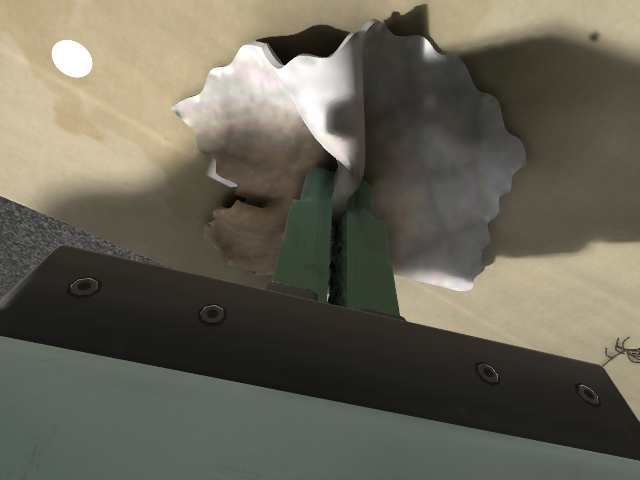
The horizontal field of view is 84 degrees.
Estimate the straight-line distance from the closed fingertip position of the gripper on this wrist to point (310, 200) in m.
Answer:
0.03

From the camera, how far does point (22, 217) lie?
1.13 meters

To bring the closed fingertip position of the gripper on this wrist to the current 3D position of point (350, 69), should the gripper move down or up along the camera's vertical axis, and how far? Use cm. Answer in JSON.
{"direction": "up", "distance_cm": 2.7}

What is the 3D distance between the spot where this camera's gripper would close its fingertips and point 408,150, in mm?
35

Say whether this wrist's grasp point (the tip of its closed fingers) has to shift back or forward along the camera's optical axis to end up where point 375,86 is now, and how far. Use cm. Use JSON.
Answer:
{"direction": "back", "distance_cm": 2.5}

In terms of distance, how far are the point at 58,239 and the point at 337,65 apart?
4.584ft

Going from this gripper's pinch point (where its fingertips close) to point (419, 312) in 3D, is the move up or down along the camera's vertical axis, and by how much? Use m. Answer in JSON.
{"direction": "down", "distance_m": 0.061}

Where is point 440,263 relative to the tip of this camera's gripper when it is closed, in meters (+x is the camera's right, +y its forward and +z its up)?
(0.048, 0.006, -0.031)

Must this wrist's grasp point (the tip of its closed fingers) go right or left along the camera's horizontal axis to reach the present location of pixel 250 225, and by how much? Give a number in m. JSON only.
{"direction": "left", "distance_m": 0.036}

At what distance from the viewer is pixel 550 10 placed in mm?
112

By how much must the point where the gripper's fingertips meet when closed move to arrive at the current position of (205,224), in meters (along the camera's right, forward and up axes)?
(-0.060, 0.016, -0.013)

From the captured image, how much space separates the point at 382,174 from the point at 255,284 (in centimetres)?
9.3

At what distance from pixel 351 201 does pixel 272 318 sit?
7.5 cm

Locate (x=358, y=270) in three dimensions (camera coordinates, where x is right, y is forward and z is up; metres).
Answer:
(0.011, 0.099, -0.009)

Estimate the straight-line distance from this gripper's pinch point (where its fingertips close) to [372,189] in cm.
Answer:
1.7

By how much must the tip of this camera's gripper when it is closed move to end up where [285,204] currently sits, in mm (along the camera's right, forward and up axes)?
(-21, 1, -5)

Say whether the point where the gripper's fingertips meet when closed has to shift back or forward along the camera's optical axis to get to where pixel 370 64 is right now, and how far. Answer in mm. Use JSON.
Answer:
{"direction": "back", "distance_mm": 32}

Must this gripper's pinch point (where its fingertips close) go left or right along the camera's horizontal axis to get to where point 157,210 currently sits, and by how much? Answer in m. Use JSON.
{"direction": "left", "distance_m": 0.083}

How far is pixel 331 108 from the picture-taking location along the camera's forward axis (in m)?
0.10

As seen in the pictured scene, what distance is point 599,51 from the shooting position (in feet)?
0.39
